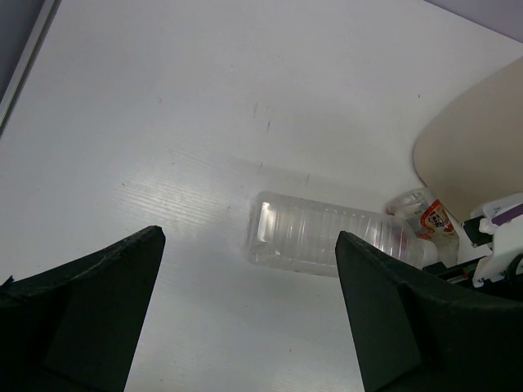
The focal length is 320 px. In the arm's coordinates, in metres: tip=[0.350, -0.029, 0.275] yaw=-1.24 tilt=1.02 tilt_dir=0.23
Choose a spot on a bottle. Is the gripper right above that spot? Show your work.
Bottle: pixel (292, 233)
Spot straight below the gripper: (222, 237)
Offset right in the image ≈ 0.090 m
Offset up in the image ≈ 0.006 m
Image right, in the arm's axes = (cos(yaw), sin(yaw)) = (cos(-1.24), sin(-1.24)) = (0.325, -0.946)
Image up, in the arm's axes = (-sin(yaw), cos(yaw)) = (0.946, 0.325)
Move = offset right * image right + offset up * image up = 0.090 * (0.325, -0.946) + 0.006 * (0.946, 0.325) = (0.035, -0.083) m
New position = tip + move = (0.350, -0.029) + (0.035, -0.083) = (0.385, -0.112) m
Length of the move = sqrt(0.035^2 + (-0.083)^2) = 0.090 m
Lined up (within 0.02 m)? 0.090 >= 0.02, so no
